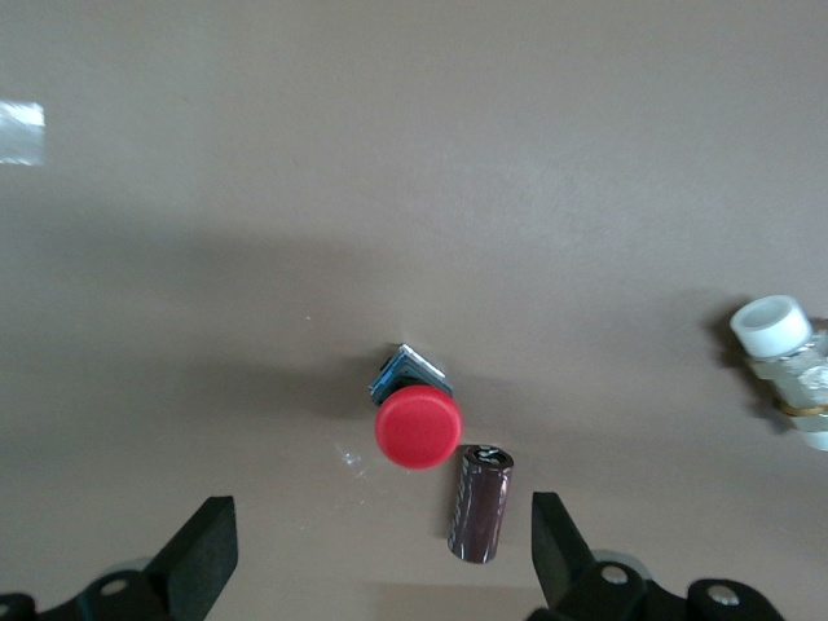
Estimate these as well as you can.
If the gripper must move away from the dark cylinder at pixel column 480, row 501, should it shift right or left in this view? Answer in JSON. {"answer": "left"}
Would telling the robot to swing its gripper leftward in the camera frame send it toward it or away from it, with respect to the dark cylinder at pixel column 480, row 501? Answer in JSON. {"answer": "away from it"}
